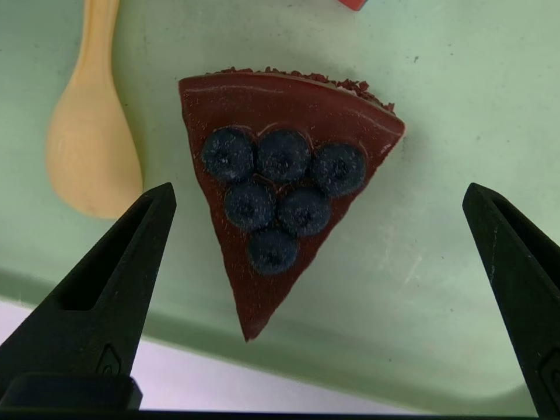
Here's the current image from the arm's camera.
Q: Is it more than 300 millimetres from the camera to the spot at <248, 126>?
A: no
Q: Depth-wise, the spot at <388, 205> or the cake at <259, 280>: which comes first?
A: the cake at <259, 280>
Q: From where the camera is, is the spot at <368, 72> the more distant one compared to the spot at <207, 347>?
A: no
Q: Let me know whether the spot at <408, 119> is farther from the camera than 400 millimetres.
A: no
